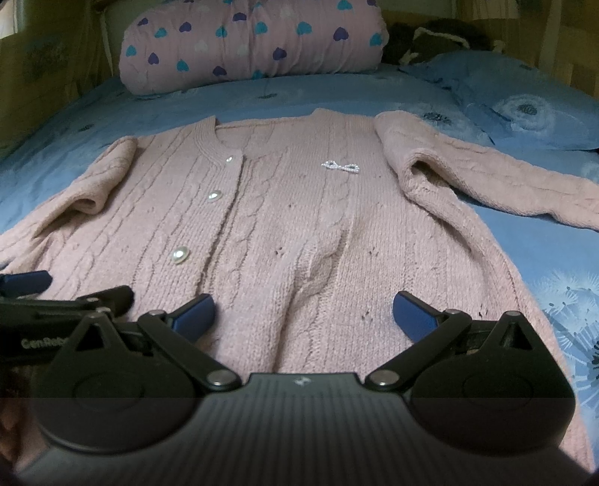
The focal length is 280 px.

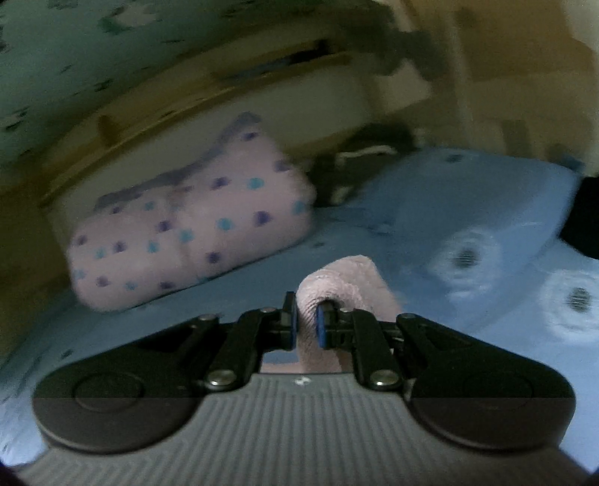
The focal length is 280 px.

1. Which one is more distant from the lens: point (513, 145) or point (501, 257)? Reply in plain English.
That would be point (513, 145).
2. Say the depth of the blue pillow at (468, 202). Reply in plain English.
Close to 0.467m.
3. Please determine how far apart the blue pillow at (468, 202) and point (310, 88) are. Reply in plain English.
Around 1.038m, point to point.
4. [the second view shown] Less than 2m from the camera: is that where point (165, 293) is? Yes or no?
yes
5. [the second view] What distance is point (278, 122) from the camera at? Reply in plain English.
Point (278, 122) sits about 1.247m away.
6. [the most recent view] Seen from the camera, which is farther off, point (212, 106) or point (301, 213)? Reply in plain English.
The farther one is point (212, 106).
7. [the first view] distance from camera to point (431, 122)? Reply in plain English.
Its depth is about 0.368m.
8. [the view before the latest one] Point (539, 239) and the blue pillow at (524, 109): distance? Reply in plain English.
The distance is about 0.316m.
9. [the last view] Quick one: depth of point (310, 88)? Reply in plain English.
It's about 1.219m away.
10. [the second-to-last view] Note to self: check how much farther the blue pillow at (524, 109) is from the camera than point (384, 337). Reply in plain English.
By about 0.191m.
